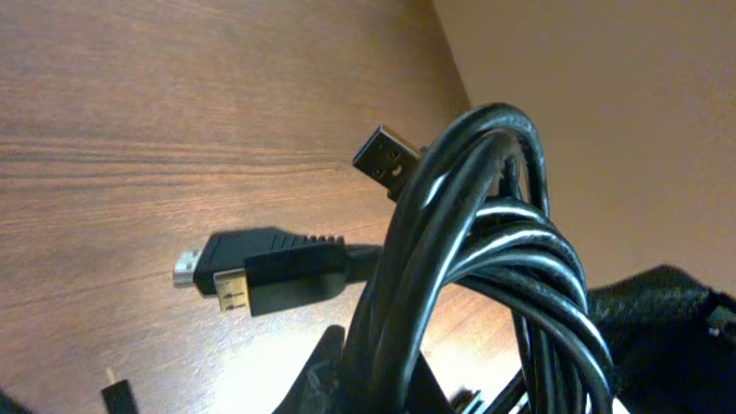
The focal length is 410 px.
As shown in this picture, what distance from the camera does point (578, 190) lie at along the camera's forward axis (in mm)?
760

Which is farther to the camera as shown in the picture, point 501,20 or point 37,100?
point 501,20

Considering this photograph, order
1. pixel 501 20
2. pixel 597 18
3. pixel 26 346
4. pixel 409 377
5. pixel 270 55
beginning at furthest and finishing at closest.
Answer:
1. pixel 501 20
2. pixel 597 18
3. pixel 270 55
4. pixel 26 346
5. pixel 409 377

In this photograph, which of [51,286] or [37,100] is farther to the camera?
[37,100]

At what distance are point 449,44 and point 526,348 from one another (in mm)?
876

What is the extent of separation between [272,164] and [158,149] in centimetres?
11.2

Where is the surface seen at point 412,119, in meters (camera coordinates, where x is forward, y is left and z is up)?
(0.655, -0.072, 0.141)

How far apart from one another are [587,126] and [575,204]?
14.8 centimetres

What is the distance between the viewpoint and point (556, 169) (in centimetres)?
78.0

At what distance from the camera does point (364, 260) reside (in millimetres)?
116

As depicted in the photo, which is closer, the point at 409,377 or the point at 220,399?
the point at 409,377

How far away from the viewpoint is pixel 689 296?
17.4cm

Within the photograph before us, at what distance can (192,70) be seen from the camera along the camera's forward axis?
14.92 inches

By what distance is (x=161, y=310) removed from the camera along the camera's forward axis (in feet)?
0.972

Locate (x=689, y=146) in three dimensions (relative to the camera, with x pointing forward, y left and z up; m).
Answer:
(0.653, -0.533, 0.101)

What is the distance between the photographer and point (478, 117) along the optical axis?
0.088m

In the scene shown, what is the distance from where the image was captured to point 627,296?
169 millimetres

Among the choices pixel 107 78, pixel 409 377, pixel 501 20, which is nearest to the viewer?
pixel 409 377

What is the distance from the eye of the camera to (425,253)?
0.229 ft

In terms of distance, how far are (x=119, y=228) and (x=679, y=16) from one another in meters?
0.840

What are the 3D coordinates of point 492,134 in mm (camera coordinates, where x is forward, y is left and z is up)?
(87, -27, 16)

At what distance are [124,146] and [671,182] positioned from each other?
0.791 m

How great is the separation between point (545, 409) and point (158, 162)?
321mm
